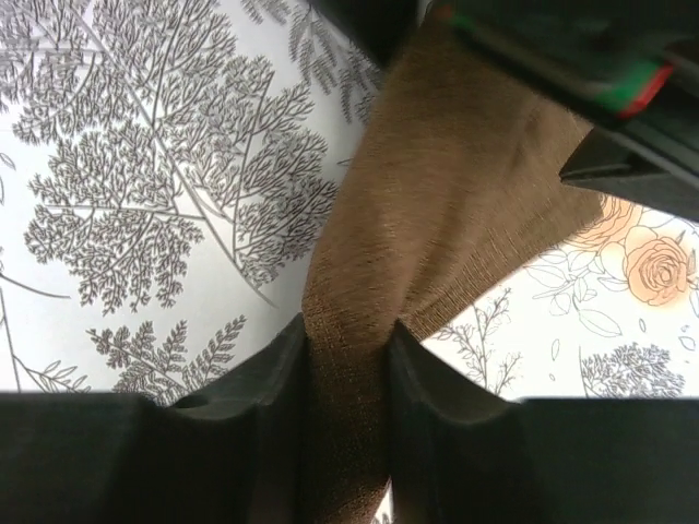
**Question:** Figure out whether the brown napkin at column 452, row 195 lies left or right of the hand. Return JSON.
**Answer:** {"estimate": "right"}

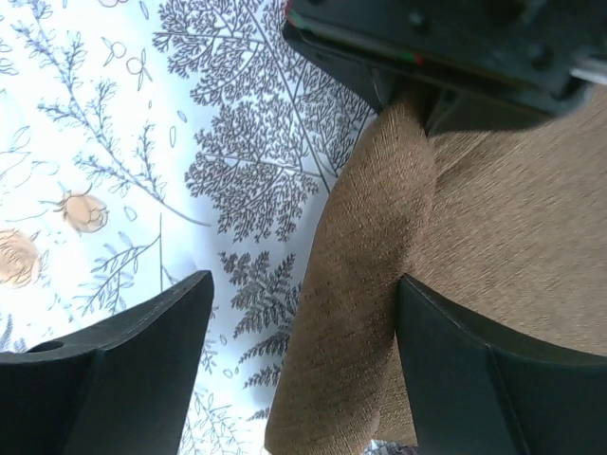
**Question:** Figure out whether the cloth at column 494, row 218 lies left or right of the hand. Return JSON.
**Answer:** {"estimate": "right"}

